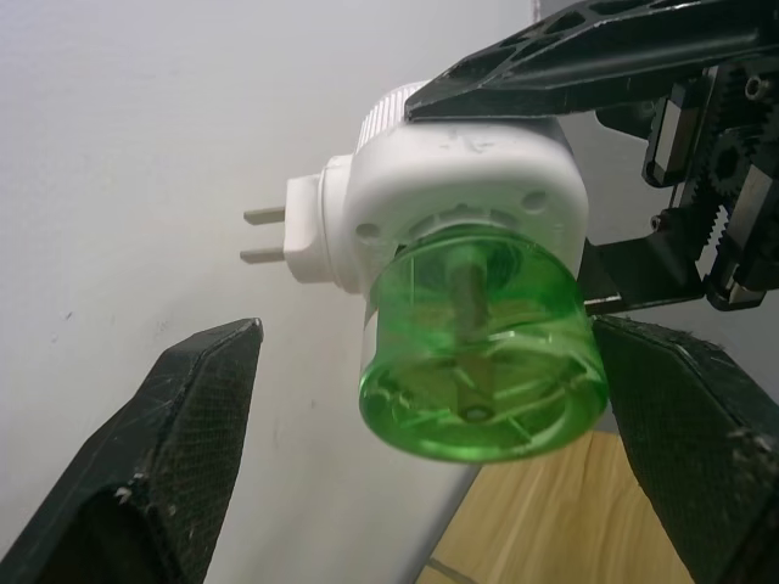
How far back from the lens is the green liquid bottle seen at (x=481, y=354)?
8.2 centimeters
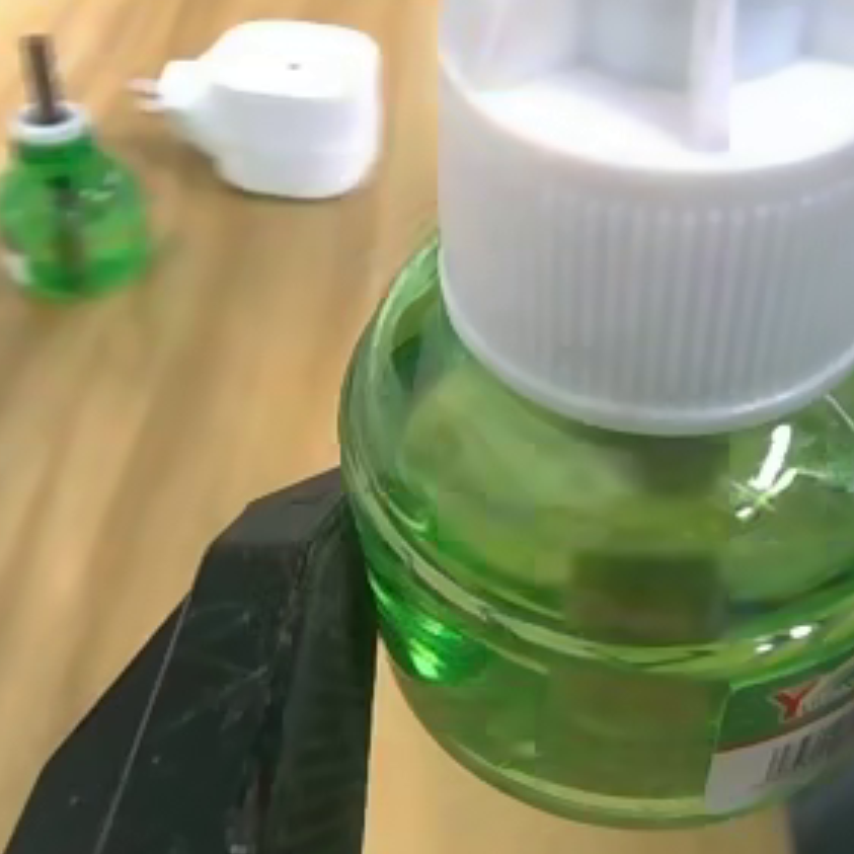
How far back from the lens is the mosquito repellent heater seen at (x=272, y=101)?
40.7 centimeters
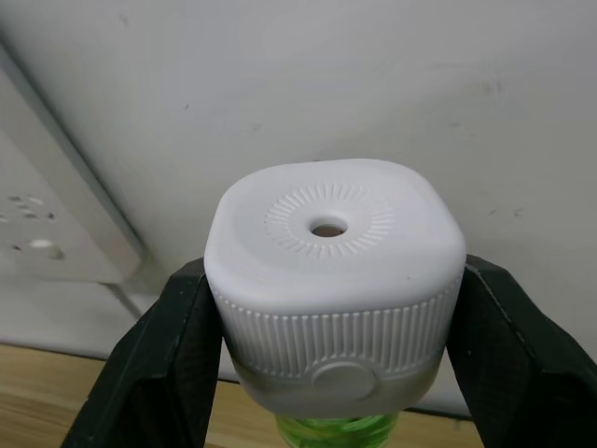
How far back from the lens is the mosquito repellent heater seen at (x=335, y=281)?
6.6 centimeters
